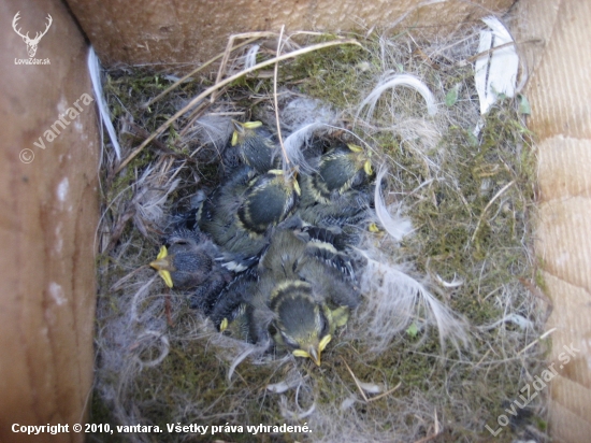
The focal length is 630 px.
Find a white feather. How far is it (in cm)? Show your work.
Location: (101, 99)
Opposite edges: (90, 46), (118, 159)
Span in the image = sqrt((118 - 90)^2 + (159 - 46)^2) = 116 px
Actual span: about 3.4 cm
Distance = focal length * actual span / span in the image = 630 * 3.4 / 116 = 18.5 cm
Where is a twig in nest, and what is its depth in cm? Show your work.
Location: (222, 84)
Opposite edges: (115, 170), (351, 39)
Span in the image = sqrt((351 - 115)^2 + (170 - 39)^2) = 270 px
Actual span: about 8.3 cm
Distance = focal length * actual span / span in the image = 630 * 8.3 / 270 = 19.4 cm
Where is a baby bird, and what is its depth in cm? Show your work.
Location: (302, 293)
Opposite edges: (292, 353), (313, 228)
Span in the image = sqrt((313 - 292)^2 + (353 - 228)^2) = 127 px
Actual span: about 3.9 cm
Distance = focal length * actual span / span in the image = 630 * 3.9 / 127 = 19.3 cm
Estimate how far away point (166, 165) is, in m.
0.20
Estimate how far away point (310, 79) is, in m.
0.20
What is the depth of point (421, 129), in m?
0.20
